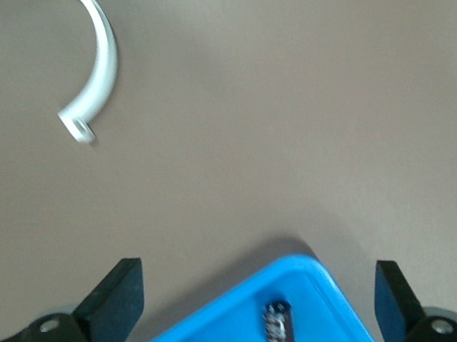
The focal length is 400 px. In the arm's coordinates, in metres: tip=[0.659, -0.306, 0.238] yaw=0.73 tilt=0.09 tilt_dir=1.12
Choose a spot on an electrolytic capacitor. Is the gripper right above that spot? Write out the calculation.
Electrolytic capacitor: at (278, 329)
Going straight down, the gripper lands at: (254, 180)
Error right in the image ≈ 0.019 m
Error up in the image ≈ -0.131 m
Image right, in the arm's axes = (cos(yaw), sin(yaw)) = (cos(0.73), sin(0.73)) = (0.745, 0.667)
Image up, in the arm's axes = (-sin(yaw), cos(yaw)) = (-0.667, 0.745)
Move = error right · image right + error up · image up = 0.019 · (0.745, 0.667) + (-0.131) · (-0.667, 0.745) = (0.102, -0.085) m
Target = tip + move = (0.659, -0.306) + (0.102, -0.085) = (0.761, -0.391) m
Distance to move = √(0.102² + (-0.085)²) = 0.133 m
Lined up (within 0.02 m)? 0.133 ≥ 0.02, so no
